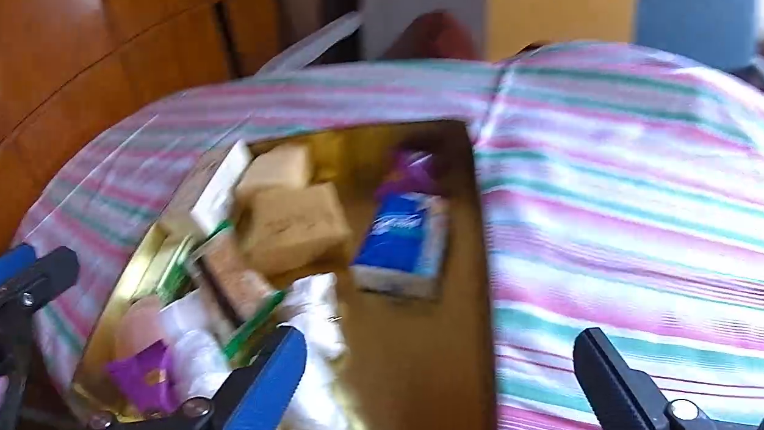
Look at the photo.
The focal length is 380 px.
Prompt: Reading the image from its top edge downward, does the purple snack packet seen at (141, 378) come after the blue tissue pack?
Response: yes

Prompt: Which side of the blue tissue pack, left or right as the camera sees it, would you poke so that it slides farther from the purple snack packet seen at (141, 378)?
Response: left

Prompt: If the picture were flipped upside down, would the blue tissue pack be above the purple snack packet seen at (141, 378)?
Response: no

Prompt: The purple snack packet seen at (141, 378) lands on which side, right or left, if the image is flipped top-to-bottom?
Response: left

